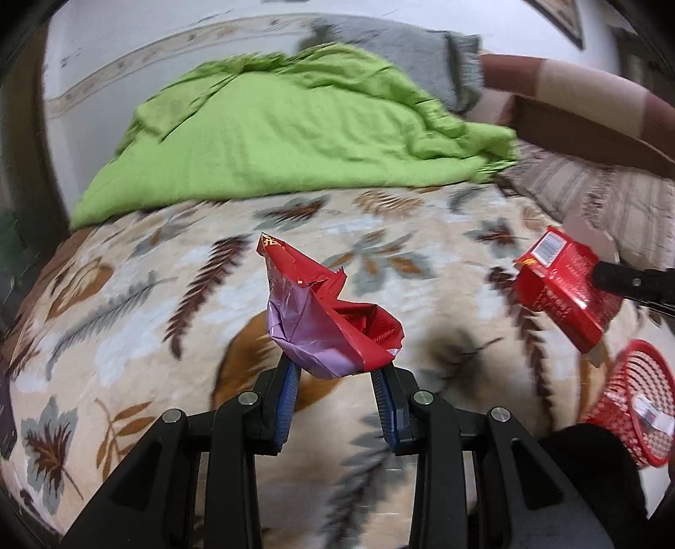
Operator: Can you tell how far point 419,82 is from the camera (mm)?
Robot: Its depth is about 690 mm.
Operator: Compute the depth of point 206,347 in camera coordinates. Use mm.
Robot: Close to 216 mm.
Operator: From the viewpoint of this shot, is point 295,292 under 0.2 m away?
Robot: yes
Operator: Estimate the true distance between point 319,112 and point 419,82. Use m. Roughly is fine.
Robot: approx 0.45 m
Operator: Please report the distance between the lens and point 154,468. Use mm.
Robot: Estimated at 44 mm.
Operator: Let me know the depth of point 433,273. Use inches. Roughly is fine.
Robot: About 12 in.
